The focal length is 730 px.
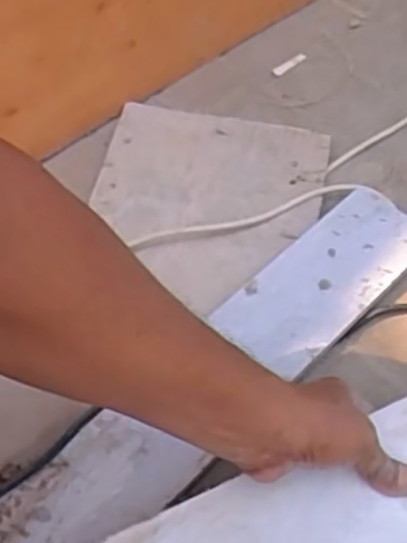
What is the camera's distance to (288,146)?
817 mm

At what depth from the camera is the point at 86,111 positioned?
0.843 meters

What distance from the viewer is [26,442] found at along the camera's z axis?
2.043 feet

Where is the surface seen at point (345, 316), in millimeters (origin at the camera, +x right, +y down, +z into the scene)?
(131, 42, 661)

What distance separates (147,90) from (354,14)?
32.0 centimetres

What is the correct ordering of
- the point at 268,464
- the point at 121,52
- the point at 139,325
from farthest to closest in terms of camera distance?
the point at 121,52, the point at 268,464, the point at 139,325

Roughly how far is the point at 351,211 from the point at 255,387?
354 millimetres

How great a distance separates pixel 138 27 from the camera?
849mm

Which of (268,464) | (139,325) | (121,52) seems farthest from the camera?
(121,52)

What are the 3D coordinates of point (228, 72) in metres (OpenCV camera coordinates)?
(0.033, -0.250, 0.937)

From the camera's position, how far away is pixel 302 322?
662 mm

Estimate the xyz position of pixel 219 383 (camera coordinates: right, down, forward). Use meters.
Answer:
(0.010, 0.066, 0.422)

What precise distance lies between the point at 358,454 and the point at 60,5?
53.6 centimetres

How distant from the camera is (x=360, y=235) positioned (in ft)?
2.374

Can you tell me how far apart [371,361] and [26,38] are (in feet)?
1.500

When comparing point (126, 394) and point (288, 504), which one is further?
point (288, 504)

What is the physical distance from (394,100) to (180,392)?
23.77 inches

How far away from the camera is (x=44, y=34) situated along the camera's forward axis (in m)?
0.758

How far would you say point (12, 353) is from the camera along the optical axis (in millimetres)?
363

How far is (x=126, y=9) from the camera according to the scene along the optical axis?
82.9 centimetres

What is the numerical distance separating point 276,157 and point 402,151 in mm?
152

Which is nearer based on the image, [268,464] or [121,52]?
[268,464]
